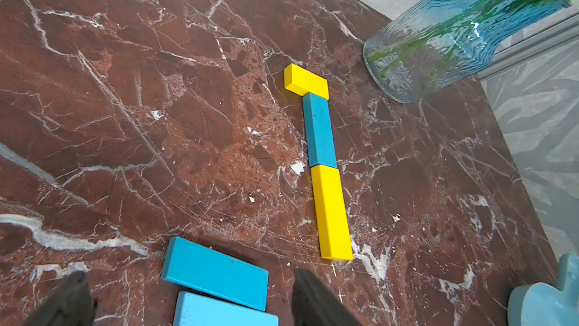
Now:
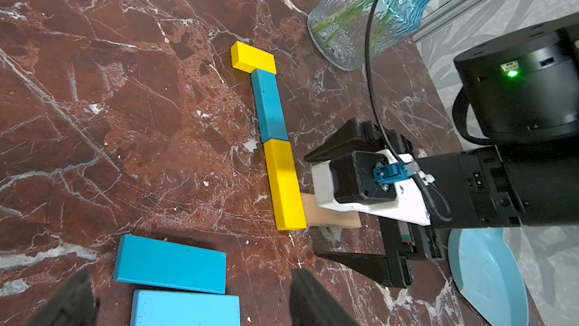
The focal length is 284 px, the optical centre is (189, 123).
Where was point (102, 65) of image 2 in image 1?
[165, 75]
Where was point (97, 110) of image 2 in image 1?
[158, 116]
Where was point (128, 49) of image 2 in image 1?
[189, 62]
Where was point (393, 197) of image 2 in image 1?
moved
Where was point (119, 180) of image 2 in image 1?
[172, 184]
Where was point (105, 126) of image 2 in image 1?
[163, 132]
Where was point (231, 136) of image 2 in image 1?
[279, 156]
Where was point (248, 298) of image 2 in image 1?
[286, 320]
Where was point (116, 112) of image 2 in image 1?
[174, 120]
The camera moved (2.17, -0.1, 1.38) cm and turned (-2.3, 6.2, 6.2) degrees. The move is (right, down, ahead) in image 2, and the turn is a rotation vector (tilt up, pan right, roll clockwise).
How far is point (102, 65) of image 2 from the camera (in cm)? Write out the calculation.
Match in image 1: (165, 75)
Lens distortion: small
With the camera's turn undone = (165, 75) rotated by (2.3, -6.2, -6.2) degrees = (128, 67)
Shift in x = 128 − 102 = 26 px
Pixels from centre = 128 − 189 = -61 px
Depth = (focal length × move right − pixels from centre × move ahead) ÷ shift = (284 × 2.17 − (-61) × 1.38) ÷ 26 = (616.28 − (-84.18)) ÷ 26 = 700.46 ÷ 26 = 26.9 cm
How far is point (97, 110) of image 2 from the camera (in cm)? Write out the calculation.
Match in image 1: (158, 116)
Lens distortion: small
With the camera's turn undone = (158, 116) rotated by (2.3, -6.2, -6.2) degrees = (125, 109)
Shift in x = 125 − 97 = 28 px
Pixels from centre = 125 − 189 = -64 px
Depth = (focal length × move right − pixels from centre × move ahead) ÷ shift = (284 × 2.17 − (-64) × 1.38) ÷ 28 = (616.28 − (-88.32)) ÷ 28 = 704.6 ÷ 28 = 25.2 cm
